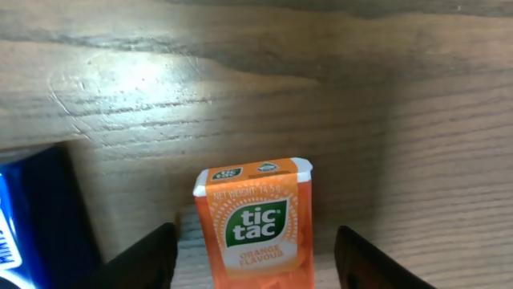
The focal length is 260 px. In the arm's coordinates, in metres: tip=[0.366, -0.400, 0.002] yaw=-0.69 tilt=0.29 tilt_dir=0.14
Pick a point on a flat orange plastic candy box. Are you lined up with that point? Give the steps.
Flat orange plastic candy box: pixel (256, 225)
Where the gripper would land: (251, 241)
Gap right in the image ≈ -0.001 m
Gap up in the image ≈ 0.014 m
Image right, in the arm's axes = (cos(yaw), sin(yaw)) = (cos(-0.69), sin(-0.69)) = (0.771, -0.637)
Image up, in the arm's axes = (-sin(yaw), cos(yaw)) = (0.637, 0.771)
Move = gap right * image right + gap up * image up = -0.001 * (0.771, -0.637) + 0.014 * (0.637, 0.771) = (0.008, 0.011) m
Goal = tip + move = (0.366, -0.400) + (0.008, 0.011) = (0.374, -0.389) m
Length of the move = sqrt(0.008^2 + 0.011^2) = 0.014 m
Lined up (within 0.02 m)? 0.014 < 0.02, so yes
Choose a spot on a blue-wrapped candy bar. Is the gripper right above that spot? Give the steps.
Blue-wrapped candy bar: pixel (32, 217)
Where the gripper would land: (251, 241)
Gap right in the image ≈ -0.064 m
Gap up in the image ≈ 0.021 m
Image right, in the arm's axes = (cos(yaw), sin(yaw)) = (cos(-0.69), sin(-0.69)) = (0.771, -0.637)
Image up, in the arm's axes = (-sin(yaw), cos(yaw)) = (0.637, 0.771)
Move = gap right * image right + gap up * image up = -0.064 * (0.771, -0.637) + 0.021 * (0.637, 0.771) = (-0.036, 0.057) m
Goal = tip + move = (0.366, -0.400) + (-0.036, 0.057) = (0.330, -0.343) m
Length of the move = sqrt((-0.036)^2 + 0.057^2) = 0.067 m
Lined up (within 0.02 m)? 0.067 >= 0.02, so no
